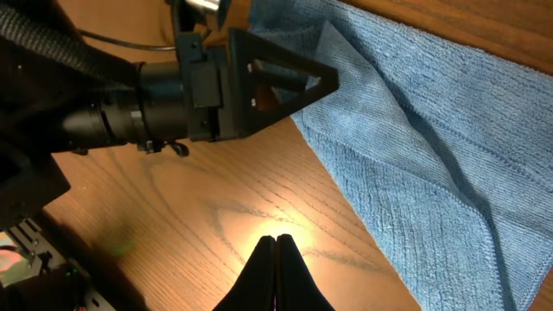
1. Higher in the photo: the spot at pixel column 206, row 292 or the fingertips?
the fingertips
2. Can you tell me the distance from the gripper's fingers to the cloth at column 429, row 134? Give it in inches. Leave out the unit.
7.1
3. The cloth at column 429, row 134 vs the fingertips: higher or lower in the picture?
higher
